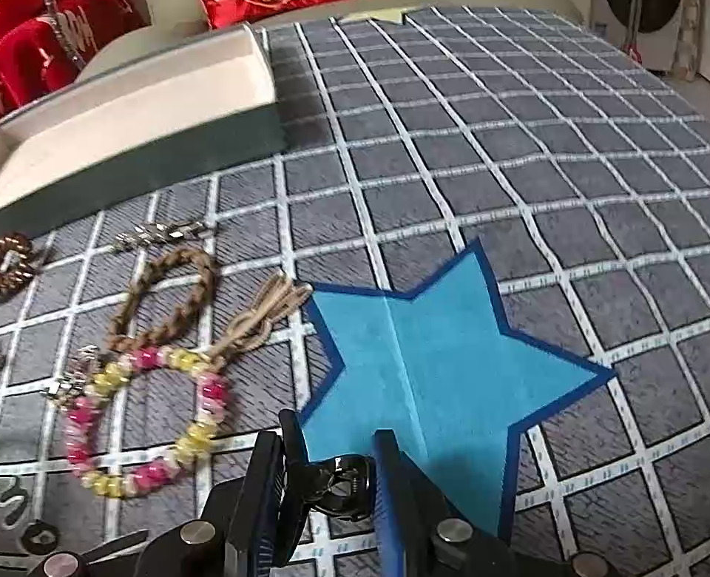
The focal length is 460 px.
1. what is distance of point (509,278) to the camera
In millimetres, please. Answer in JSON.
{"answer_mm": 190}
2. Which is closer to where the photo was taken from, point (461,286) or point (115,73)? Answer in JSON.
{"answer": "point (461,286)"}
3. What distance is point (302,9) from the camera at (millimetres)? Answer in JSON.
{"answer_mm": 784}
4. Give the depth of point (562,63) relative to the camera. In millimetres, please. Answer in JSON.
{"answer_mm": 344}
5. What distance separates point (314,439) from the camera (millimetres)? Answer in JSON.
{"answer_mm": 152}
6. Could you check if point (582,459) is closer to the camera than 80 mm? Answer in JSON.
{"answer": false}
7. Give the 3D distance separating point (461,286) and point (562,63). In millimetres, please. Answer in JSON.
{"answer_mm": 293}
